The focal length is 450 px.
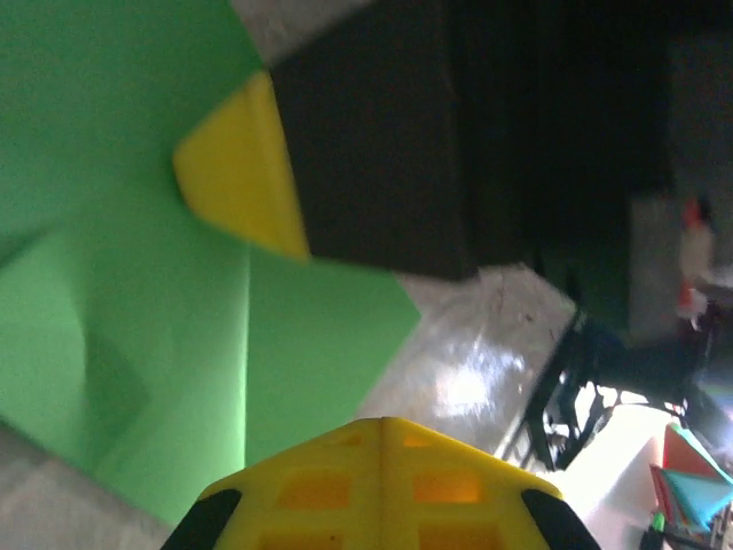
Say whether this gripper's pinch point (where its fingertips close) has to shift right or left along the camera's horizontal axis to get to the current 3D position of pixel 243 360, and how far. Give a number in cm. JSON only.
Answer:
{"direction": "left", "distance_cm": 3.8}

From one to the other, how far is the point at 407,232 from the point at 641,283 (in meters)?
0.04

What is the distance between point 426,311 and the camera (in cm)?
18.9

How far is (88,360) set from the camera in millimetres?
97

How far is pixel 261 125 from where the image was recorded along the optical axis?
8.0 cm

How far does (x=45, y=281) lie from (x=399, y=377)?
0.411 ft

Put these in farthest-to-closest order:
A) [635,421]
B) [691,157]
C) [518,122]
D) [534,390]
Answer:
[635,421] → [534,390] → [518,122] → [691,157]

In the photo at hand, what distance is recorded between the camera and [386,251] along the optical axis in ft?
0.28

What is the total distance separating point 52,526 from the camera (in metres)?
0.10

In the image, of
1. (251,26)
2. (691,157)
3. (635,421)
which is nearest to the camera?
(691,157)

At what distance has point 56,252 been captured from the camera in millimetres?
91

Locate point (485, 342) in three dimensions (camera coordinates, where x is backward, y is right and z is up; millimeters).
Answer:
(-230, 58, -34)

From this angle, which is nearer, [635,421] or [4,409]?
[4,409]

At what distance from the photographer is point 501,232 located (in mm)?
91

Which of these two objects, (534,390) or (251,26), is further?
(534,390)

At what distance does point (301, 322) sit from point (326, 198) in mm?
65

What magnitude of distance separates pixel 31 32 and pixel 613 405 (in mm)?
380

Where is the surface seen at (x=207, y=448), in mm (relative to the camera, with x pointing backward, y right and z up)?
(-121, -45, -47)

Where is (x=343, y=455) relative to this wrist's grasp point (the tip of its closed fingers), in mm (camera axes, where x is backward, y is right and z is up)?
(19, -6, 5)

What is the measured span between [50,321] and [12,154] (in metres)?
0.03

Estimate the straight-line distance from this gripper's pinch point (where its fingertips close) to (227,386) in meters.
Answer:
0.05

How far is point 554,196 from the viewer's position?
0.08 m

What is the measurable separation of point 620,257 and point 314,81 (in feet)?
0.19

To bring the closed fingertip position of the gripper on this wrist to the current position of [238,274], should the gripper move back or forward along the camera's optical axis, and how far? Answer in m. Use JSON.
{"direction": "forward", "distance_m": 0.029}

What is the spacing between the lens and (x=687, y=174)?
6.1cm

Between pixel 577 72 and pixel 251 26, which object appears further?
pixel 251 26

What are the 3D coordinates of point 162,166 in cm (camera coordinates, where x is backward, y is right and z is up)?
(-10.4, -4.9, 2.5)
